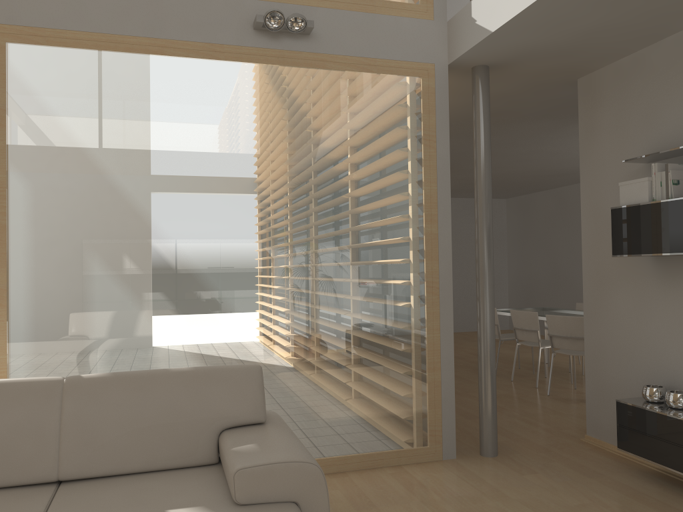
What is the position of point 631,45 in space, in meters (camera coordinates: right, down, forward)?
(1.85, -1.34, 3.77)

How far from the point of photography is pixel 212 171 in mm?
3608

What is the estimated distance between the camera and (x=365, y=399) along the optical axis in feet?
12.6

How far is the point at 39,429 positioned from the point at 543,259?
9954mm

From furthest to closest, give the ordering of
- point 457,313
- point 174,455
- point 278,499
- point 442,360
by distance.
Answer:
point 457,313
point 442,360
point 174,455
point 278,499

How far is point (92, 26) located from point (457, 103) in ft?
9.55

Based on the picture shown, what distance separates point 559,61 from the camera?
4041 mm

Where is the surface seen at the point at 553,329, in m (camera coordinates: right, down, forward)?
(2.12, 0.74, 5.91)

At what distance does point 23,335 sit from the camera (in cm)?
329

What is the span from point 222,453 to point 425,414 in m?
1.82

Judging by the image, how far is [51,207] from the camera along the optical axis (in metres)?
3.35

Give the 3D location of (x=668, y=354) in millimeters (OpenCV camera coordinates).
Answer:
(2028, 610, 3666)

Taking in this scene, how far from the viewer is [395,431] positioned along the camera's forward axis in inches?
154

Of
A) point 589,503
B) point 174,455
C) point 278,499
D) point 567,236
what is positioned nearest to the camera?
point 278,499

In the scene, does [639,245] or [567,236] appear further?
[567,236]

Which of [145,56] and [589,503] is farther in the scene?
[145,56]

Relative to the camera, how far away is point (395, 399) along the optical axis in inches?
154

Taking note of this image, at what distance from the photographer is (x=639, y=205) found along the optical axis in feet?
11.5

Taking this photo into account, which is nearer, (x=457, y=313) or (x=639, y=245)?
(x=639, y=245)

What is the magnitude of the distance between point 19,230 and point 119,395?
129cm

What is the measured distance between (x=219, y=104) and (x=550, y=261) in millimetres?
8614

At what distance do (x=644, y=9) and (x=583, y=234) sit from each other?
166cm

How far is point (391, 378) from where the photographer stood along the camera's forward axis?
3.91m
